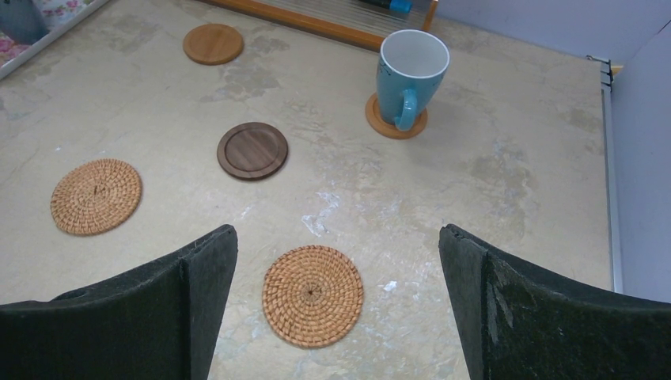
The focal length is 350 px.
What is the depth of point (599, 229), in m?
0.431
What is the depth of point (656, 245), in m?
0.400
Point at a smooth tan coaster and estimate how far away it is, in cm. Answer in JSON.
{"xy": [214, 43], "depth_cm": 53.0}
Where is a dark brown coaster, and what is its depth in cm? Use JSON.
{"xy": [252, 150], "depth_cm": 44.3}
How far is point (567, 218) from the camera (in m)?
0.435
